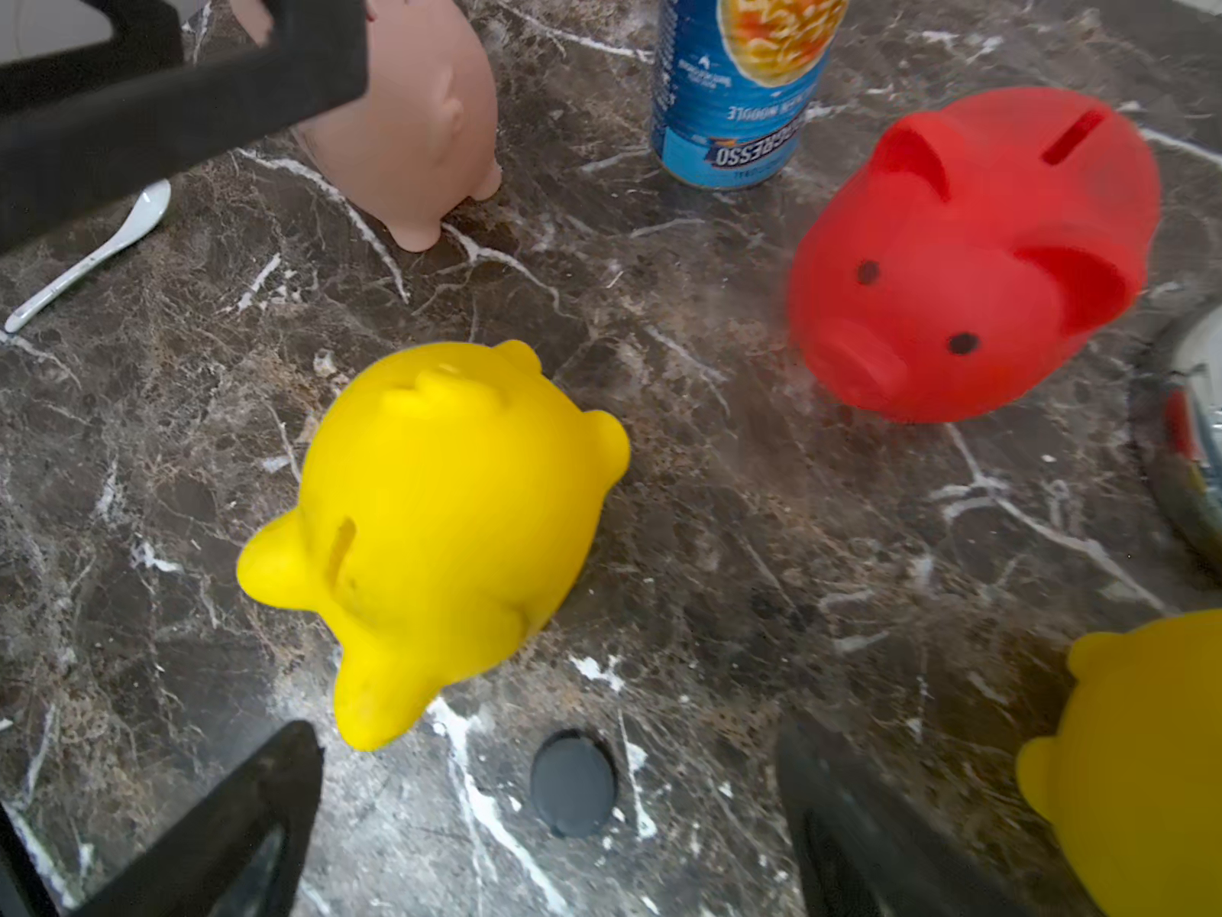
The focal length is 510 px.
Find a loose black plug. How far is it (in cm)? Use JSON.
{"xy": [573, 783], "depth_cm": 20.4}
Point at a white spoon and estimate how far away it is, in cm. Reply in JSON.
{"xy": [94, 253], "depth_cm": 31.7}
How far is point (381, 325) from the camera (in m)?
0.286
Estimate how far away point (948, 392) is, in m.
0.181
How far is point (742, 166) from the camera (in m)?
0.274
